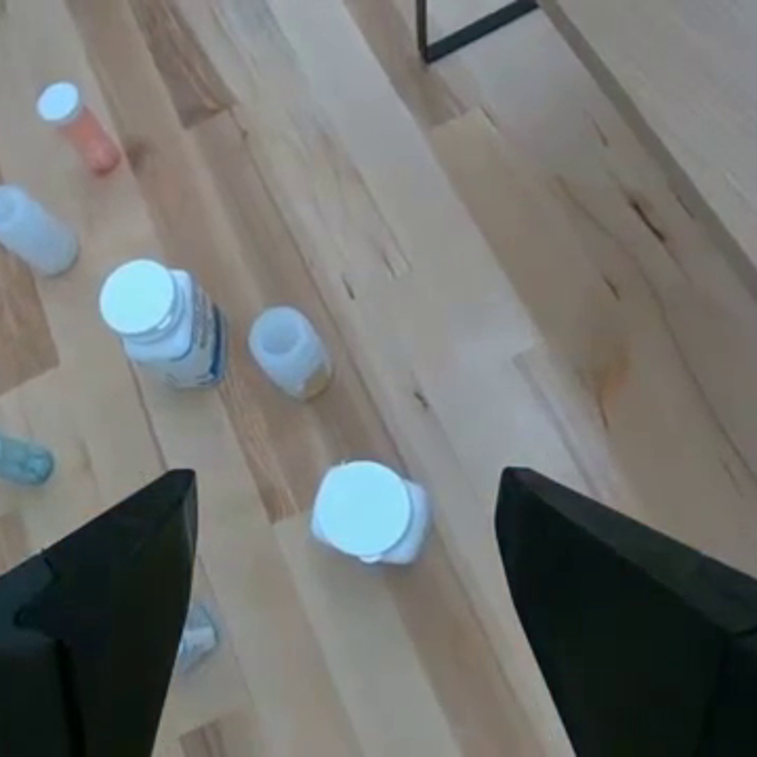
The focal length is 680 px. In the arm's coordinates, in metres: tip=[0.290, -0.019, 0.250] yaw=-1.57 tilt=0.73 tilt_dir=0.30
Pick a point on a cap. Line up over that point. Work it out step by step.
Cap: at (360, 512)
Going straight down, the gripper lands at: (440, 583)
Gap right in the picture ≈ -0.027 m
Gap up in the picture ≈ 0.025 m
Picture right, in the arm's axes = (cos(yaw), sin(yaw)) = (cos(-1.57), sin(-1.57)) = (0.001, -1.000)
Picture up, in the arm's axes = (-sin(yaw), cos(yaw)) = (1.000, 0.001)
Move = gap right × picture right + gap up × picture up = -0.027 × (0.001, -1.000) + 0.025 × (1.000, 0.001) = (0.025, 0.027) m
Goal = tip + move = (0.290, -0.019) + (0.025, 0.027) = (0.315, 0.008) m
Distance to move = √(0.025² + 0.027²) = 0.037 m
Lined up before the move (within 0.02 m)? 0.037 ≥ 0.02, so no
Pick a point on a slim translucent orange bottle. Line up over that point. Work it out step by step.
Slim translucent orange bottle: at (62, 108)
Going straight down, the gripper lands at: (440, 583)
Gap right in the picture ≈ -0.201 m
Gap up in the picture ≈ 0.271 m
Picture right, in the arm's axes = (cos(yaw), sin(yaw)) = (cos(-1.57), sin(-1.57)) = (0.001, -1.000)
Picture up, in the arm's axes = (-sin(yaw), cos(yaw)) = (1.000, 0.001)
Move = gap right × picture right + gap up × picture up = -0.201 × (0.001, -1.000) + 0.271 × (1.000, 0.001) = (0.271, 0.201) m
Goal = tip + move = (0.290, -0.019) + (0.271, 0.201) = (0.561, 0.182) m
Distance to move = √(0.271² + 0.201²) = 0.337 m
Lined up before the move (within 0.02 m)? 0.337 ≥ 0.02, so no
